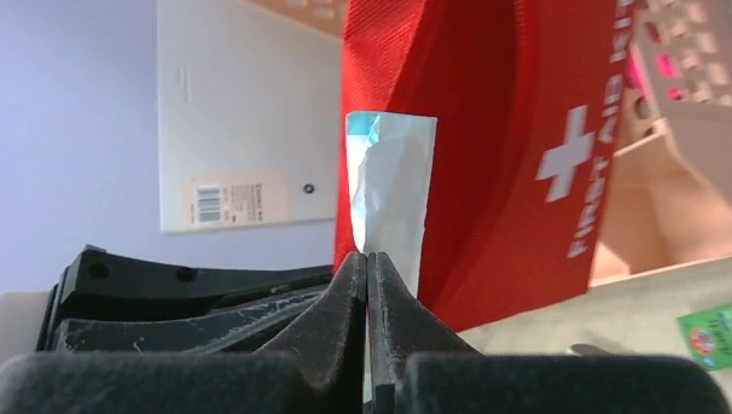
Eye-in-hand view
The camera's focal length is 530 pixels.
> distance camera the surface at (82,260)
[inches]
That's 8.0 in.
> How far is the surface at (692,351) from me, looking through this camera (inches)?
Somewhere near 12.3 in.
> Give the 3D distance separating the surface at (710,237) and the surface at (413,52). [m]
0.265 m
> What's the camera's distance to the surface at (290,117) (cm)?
Depth: 41.9 cm.
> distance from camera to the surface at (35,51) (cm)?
Somewhere near 53.7 cm.
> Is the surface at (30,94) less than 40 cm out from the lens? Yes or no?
no
